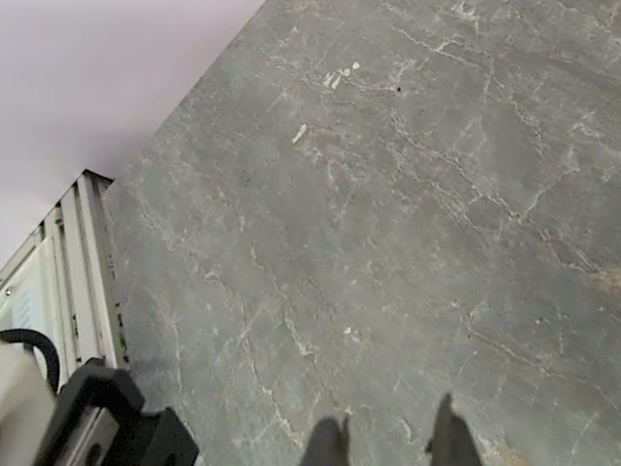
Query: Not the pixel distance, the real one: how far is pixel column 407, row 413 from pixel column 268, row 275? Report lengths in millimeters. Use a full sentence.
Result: The Euclidean distance from pixel column 407, row 413 to pixel column 268, row 275 measures 153 mm.
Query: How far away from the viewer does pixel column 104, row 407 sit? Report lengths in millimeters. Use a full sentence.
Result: The z-distance from the camera to pixel column 104, row 407 is 187 mm.
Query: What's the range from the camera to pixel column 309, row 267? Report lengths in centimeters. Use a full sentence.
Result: The distance between the lens and pixel column 309, row 267 is 45.2 cm.
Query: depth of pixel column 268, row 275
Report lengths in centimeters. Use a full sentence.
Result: Along the camera's viewing axis, pixel column 268, row 275 is 47.9 cm out.
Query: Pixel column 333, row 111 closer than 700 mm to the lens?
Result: yes
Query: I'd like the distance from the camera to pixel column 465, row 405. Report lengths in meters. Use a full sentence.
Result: Pixel column 465, row 405 appears at a camera distance of 0.348 m.
